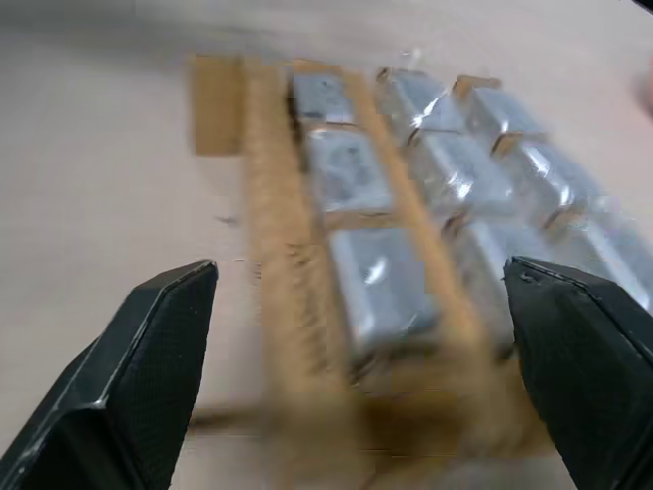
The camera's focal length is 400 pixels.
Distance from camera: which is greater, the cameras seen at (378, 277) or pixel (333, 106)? Pixel (333, 106)
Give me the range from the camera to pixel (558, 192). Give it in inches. Around 6.1 in
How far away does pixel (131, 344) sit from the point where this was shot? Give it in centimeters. Around 6.2 cm
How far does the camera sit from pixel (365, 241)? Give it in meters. Around 0.127 m
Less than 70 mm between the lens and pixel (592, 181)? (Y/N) N
